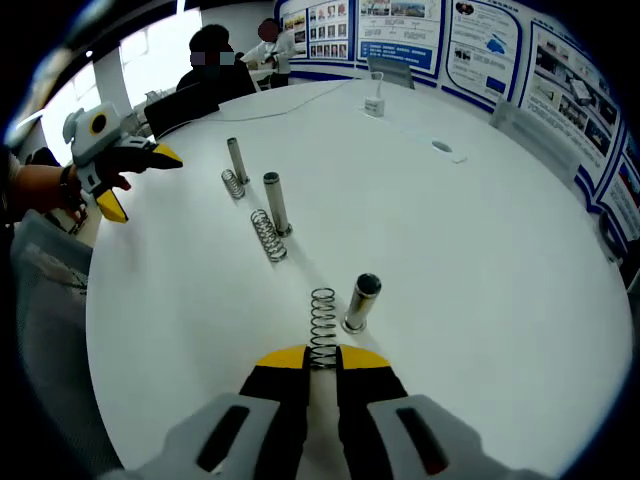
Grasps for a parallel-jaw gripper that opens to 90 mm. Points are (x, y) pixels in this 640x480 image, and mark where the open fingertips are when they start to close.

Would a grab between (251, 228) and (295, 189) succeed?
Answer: Yes

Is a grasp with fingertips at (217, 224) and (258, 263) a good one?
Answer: No

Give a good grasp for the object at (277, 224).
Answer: [[253, 229], [290, 189]]

